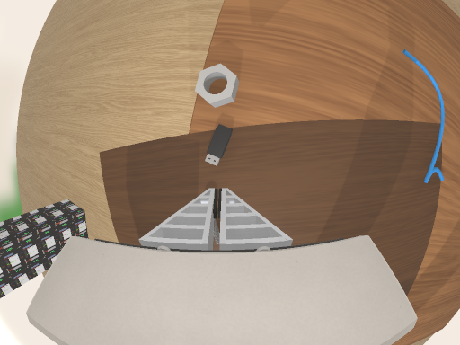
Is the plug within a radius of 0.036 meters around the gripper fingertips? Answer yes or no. No.
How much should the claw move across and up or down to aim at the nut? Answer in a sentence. Aligning the claw with the nut in the gripper's frame takes 0.01 meters left and 0.07 meters up.
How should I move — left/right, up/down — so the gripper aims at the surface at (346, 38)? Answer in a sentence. Lining up the fingers on the surface at (346, 38) means moving them 0.15 meters right and 0.14 meters up.
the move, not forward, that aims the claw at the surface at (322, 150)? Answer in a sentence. The in-plane displacement between the gripper axis and the surface at (322, 150) amounts to 0.11 meters right and 0.00 meters up.
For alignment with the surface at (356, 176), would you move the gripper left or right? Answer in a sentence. The lateral correction needed for the surface at (356, 176) is to the right.
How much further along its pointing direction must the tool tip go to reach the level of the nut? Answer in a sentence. The remaining forward travel before the fingers are even with the nut is 0.11 meters.
